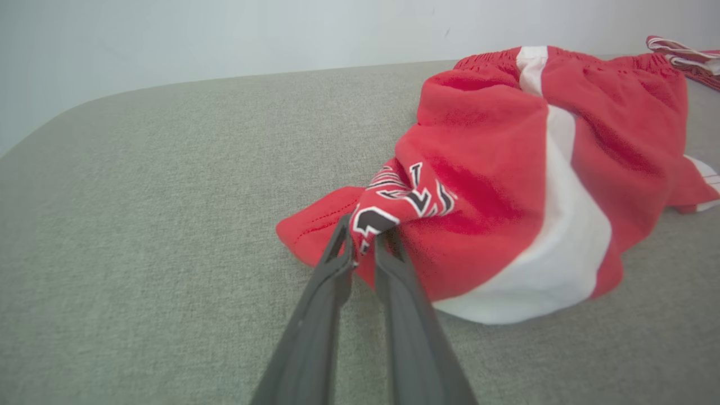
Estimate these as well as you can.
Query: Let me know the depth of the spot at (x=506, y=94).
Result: about 14.2 cm
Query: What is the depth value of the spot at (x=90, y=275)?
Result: about 14.5 cm
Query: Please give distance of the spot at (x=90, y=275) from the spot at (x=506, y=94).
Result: about 25.0 cm
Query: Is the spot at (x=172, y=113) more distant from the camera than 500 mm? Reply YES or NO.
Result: NO
